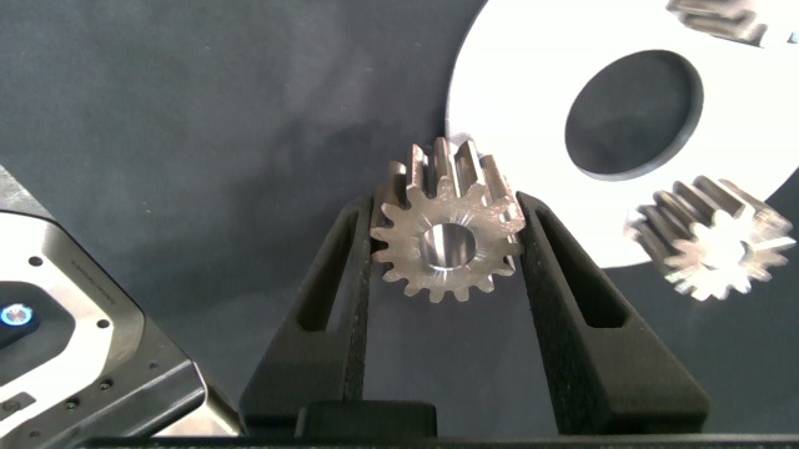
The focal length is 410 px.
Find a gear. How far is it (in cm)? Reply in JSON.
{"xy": [447, 218], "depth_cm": 10.2}
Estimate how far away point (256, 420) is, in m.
0.064
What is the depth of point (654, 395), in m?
0.064
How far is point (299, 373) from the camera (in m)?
0.069
